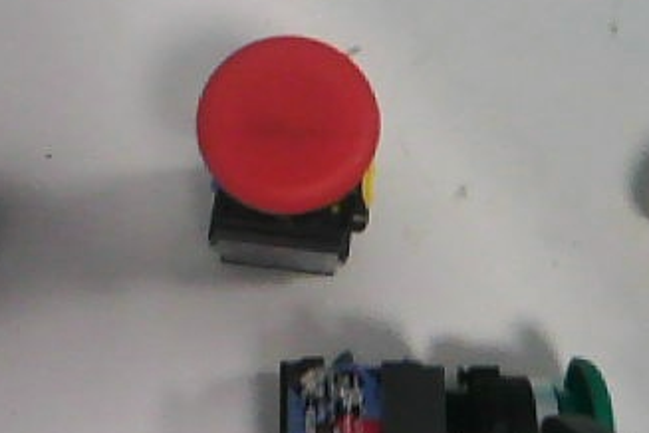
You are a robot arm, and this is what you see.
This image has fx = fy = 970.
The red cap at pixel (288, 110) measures 0.038 m across.
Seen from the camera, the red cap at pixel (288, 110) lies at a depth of 0.204 m.
